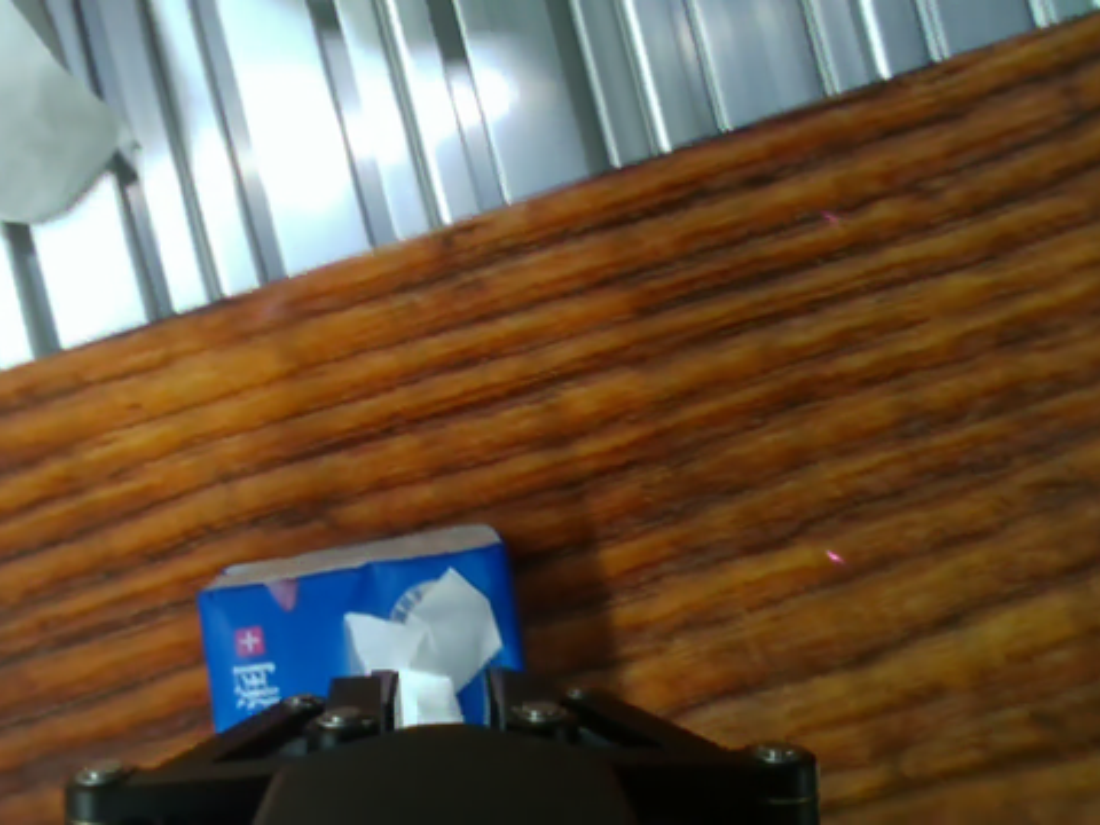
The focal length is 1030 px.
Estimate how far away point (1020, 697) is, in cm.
35.4
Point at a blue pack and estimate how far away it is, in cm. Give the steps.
Position in the image: (283, 638)
Edges: (207, 652), (513, 591)
Apparent size = sqrt((513 - 207)^2 + (652 - 591)^2) = 312 px
True size ≈ 9.2 cm
Depth = focal length * true size / apparent size = 1030 * 9.2 / 312 = 30.4 cm
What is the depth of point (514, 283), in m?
0.356
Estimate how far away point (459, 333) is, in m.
0.355
